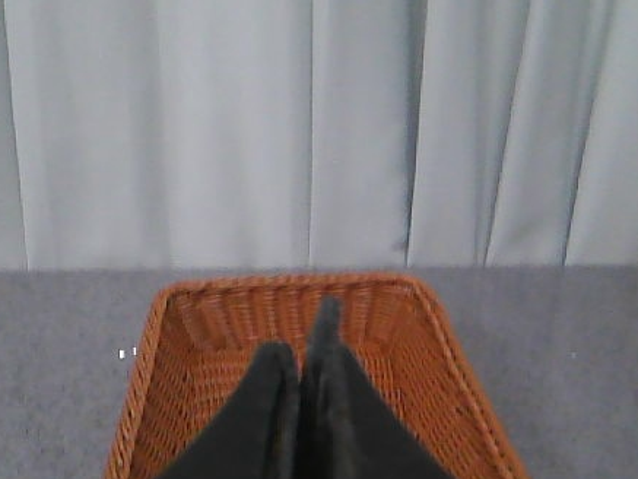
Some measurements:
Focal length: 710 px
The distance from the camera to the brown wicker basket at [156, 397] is 51.8 cm.
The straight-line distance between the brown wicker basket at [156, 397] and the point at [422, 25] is 45.8 cm.
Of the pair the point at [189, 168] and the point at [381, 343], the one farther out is the point at [189, 168].
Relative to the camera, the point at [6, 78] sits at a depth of 71.4 cm.
